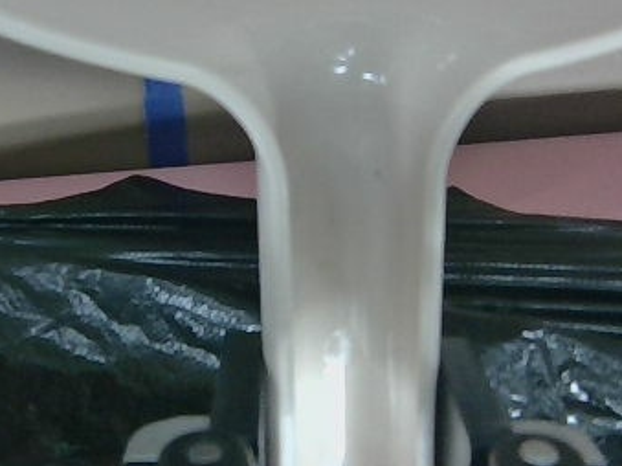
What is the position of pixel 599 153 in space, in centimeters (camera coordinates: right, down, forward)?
(8.0, -2.2, 24.0)

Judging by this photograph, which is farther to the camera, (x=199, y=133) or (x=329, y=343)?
(x=199, y=133)

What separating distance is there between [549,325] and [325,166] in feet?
0.233

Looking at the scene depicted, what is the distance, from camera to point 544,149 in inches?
9.58

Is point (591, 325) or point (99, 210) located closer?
point (591, 325)

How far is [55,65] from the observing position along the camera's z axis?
0.716ft

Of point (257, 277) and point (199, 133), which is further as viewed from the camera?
point (199, 133)

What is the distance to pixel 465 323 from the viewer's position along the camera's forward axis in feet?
0.605

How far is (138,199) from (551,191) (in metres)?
0.106

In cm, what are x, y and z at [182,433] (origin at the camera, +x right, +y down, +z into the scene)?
(-1.7, 2.6, 11.3)

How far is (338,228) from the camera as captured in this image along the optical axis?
0.142 metres

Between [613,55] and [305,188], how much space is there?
0.136m

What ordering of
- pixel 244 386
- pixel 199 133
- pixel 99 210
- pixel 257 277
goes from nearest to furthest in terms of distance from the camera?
pixel 244 386, pixel 257 277, pixel 99 210, pixel 199 133

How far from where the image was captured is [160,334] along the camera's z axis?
0.175 meters

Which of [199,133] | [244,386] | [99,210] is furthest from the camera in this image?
[199,133]

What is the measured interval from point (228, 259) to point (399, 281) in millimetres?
53

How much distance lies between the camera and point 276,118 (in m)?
0.138

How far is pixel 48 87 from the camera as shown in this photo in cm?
22.1

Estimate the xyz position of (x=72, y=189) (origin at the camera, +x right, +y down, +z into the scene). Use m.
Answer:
(-0.063, -0.011, 0.227)

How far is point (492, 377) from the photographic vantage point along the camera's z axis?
0.578 ft

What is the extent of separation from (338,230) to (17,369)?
74 millimetres

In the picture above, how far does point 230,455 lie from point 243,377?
0.026 meters

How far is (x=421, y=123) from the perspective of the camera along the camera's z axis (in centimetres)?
14.0
